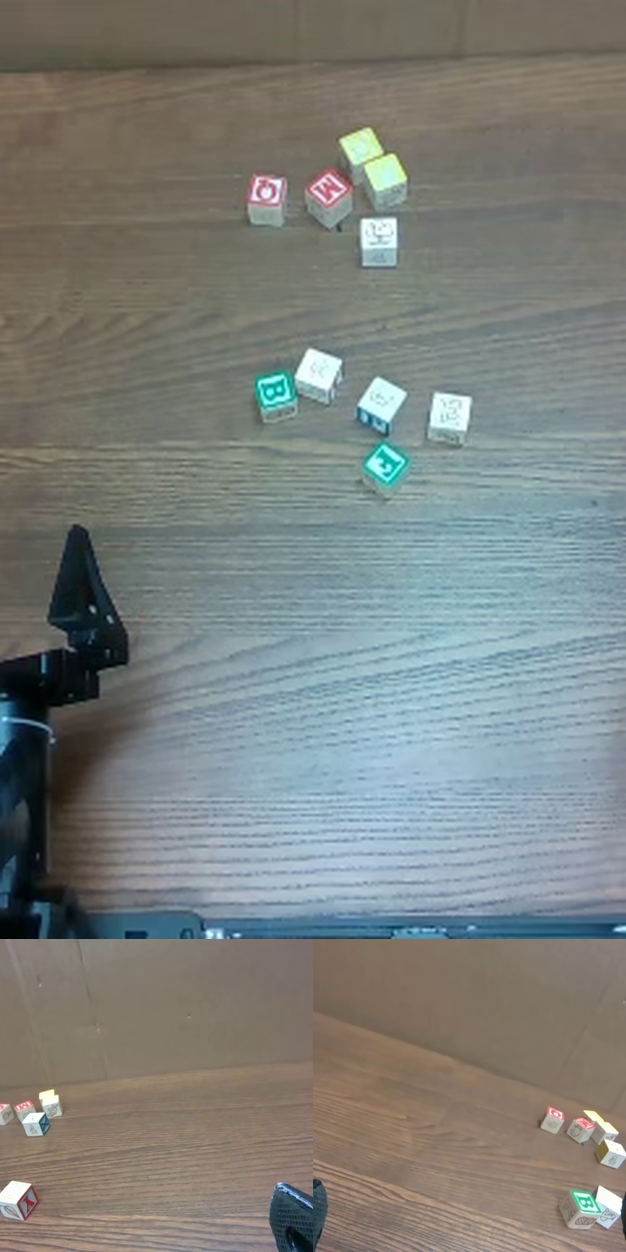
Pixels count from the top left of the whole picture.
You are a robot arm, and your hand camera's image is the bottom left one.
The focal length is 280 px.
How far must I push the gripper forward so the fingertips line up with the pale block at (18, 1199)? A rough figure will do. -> For the fingertips to be even with the pale block at (18, 1199), the arm must advance 16 cm.
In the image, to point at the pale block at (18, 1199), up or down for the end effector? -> In the wrist camera frame, the gripper points at the pale block at (18, 1199) by going down.
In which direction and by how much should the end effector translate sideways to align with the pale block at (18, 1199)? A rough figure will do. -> Relative to the jaws, the side-to-side position of the pale block at (18, 1199) is 13 cm to the left.
